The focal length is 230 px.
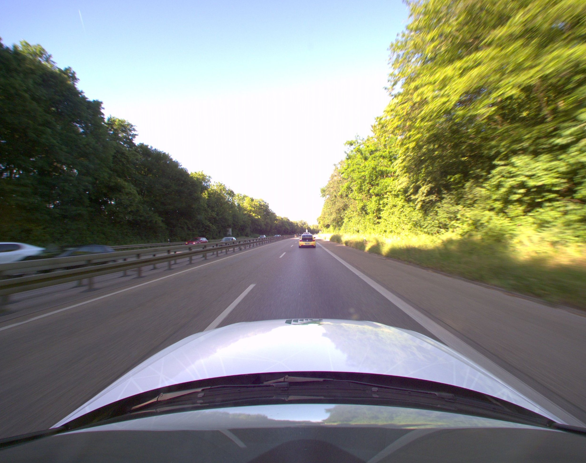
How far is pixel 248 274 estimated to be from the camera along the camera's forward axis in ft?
28.6

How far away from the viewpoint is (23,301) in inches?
260

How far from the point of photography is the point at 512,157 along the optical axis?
8323 millimetres

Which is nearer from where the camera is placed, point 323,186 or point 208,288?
point 208,288

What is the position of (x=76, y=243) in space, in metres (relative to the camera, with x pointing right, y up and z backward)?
(-22.28, -1.24, -24.59)

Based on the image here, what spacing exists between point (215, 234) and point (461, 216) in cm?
5526

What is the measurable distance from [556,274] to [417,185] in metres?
13.8

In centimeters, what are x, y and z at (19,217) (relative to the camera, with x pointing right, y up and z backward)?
(-2261, 110, -1984)

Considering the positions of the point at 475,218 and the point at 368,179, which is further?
the point at 368,179

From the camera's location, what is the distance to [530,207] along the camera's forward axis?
31.6 ft

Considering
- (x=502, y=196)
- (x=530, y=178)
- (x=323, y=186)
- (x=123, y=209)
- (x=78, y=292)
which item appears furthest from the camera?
(x=323, y=186)

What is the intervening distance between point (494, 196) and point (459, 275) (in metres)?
4.26

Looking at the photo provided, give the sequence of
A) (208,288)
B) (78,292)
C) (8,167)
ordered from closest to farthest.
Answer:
(208,288) → (78,292) → (8,167)

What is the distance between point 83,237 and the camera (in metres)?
25.1

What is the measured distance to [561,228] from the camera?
291 inches

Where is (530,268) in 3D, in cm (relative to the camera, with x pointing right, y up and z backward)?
(567, -88, -527)

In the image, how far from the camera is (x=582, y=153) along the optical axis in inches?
248

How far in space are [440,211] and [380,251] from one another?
4450 mm

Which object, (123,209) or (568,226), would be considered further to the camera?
(123,209)

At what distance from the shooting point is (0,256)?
11.5 metres

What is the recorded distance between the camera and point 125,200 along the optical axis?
28.4m

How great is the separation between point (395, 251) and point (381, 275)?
5.44m

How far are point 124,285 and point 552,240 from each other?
14.1m
